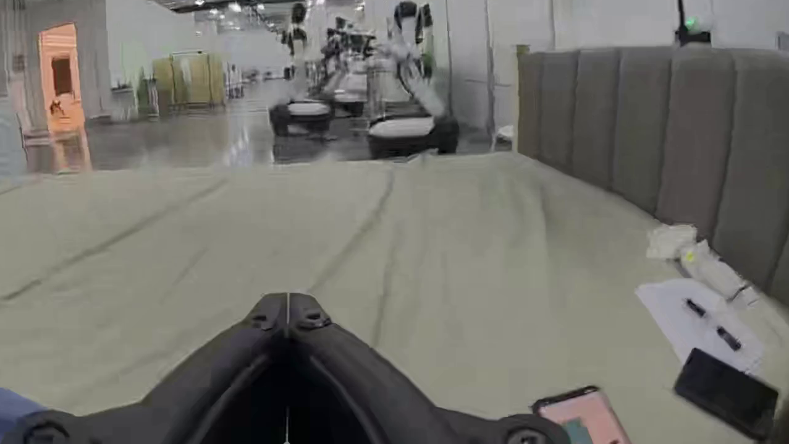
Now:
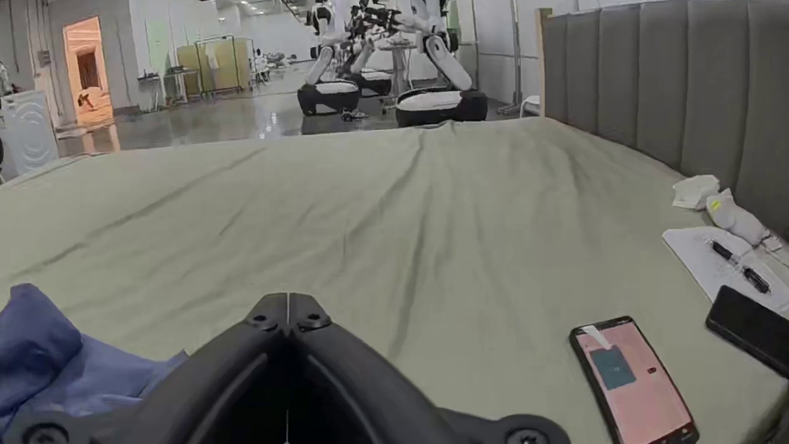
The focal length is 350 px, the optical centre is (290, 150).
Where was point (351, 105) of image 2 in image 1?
[323, 127]
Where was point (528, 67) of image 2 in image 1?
[502, 96]
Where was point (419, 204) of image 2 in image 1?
[387, 249]
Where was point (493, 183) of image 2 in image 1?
[463, 226]
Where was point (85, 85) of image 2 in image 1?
[58, 92]
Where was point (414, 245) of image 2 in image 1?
[380, 296]
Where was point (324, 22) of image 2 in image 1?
[300, 43]
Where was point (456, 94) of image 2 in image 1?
[428, 121]
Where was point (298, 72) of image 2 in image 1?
[271, 90]
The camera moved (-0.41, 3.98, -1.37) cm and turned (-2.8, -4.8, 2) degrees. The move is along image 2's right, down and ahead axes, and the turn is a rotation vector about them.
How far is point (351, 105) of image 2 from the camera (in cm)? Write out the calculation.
In image 1: (323, 127)
Lens distortion: small
With the camera's turn undone = (323, 127) rotated by (2.8, 4.8, -2) degrees = (352, 108)
Disparity in y = 108 - 105 = 3 px, too small to triangulate
Depth by eye ≈ 388.2 cm
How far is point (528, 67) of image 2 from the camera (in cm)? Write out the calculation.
In image 1: (502, 96)
Lens distortion: too large to triangulate
Depth by eye ≈ 265.9 cm
